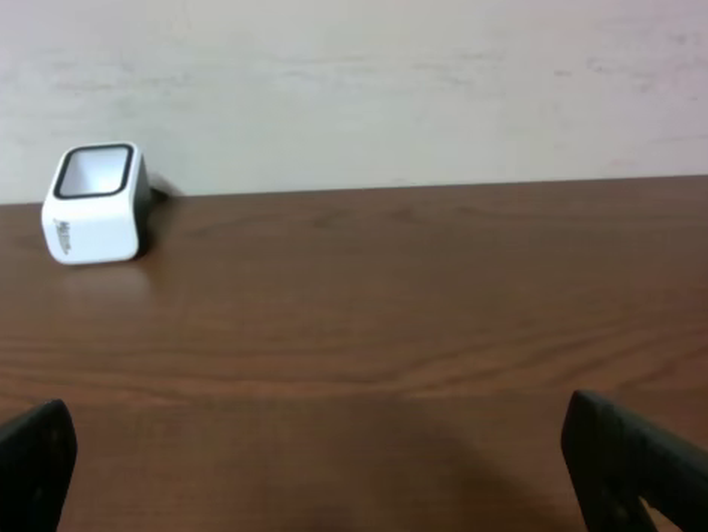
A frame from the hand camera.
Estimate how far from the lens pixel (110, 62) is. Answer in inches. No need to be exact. Around 20 in.
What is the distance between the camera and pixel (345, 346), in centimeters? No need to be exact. I'd estimate 36 cm.
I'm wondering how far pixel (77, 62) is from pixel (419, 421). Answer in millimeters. They're about 508 mm apart.
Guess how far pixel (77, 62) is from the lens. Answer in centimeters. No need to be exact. Close to 50 cm.
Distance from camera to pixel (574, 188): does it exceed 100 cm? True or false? false
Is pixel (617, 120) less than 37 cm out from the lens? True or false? false
